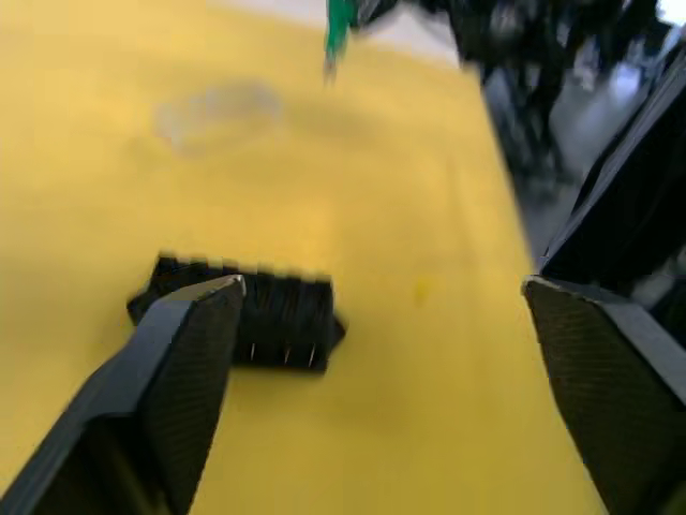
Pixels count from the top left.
Which is the far one, pixel (278, 353) or pixel (566, 334)? Reply in plain English.
=> I'd go with pixel (278, 353).
